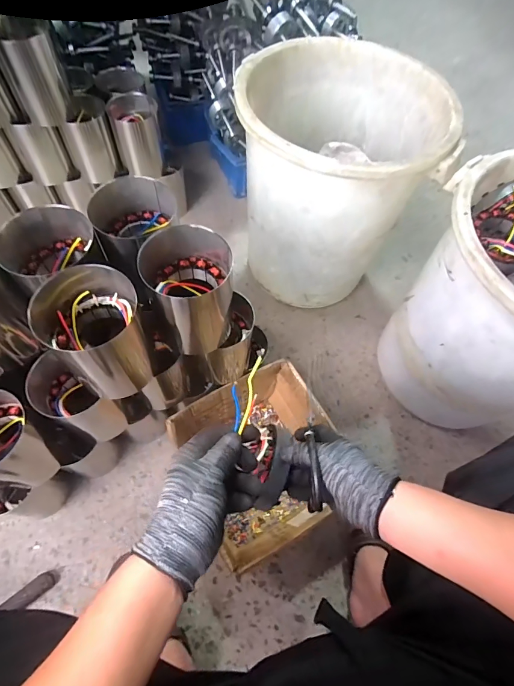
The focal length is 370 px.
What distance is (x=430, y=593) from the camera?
1.266ft

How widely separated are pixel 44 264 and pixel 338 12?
94.7 centimetres

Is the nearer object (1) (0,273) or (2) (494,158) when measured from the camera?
(1) (0,273)

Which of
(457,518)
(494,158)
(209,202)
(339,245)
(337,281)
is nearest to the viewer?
(457,518)

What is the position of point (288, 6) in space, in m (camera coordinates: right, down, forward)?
(0.075, -0.795, 0.873)

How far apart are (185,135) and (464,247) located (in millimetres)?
1067

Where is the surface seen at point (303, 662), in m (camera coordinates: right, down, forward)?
(0.049, 0.332, 0.378)

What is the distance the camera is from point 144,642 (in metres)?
0.27

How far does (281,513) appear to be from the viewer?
2.501 feet

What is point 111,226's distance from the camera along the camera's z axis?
22.68 inches

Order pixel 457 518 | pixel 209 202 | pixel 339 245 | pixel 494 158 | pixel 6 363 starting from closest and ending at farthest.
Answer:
pixel 457 518 < pixel 6 363 < pixel 494 158 < pixel 339 245 < pixel 209 202

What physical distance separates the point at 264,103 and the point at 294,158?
0.28 metres

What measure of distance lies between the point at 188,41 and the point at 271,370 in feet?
3.42

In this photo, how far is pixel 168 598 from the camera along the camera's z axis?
0.954 feet

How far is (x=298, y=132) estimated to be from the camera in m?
0.90

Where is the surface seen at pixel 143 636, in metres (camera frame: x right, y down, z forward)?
(-0.085, 0.220, 0.272)

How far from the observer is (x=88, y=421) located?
2.174 ft

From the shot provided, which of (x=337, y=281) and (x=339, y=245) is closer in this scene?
(x=339, y=245)

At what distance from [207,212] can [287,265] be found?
48.3 centimetres

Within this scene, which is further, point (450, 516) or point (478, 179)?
point (478, 179)

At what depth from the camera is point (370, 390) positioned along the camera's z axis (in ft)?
3.04

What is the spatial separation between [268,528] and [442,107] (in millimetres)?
896

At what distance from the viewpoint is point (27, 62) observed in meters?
0.74
